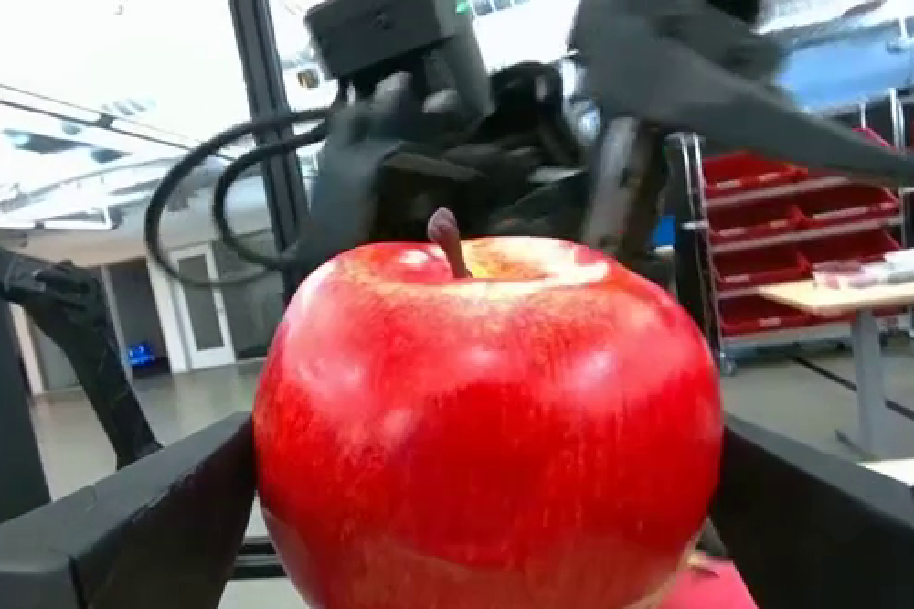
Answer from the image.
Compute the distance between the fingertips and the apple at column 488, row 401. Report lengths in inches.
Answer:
about 1.3 in
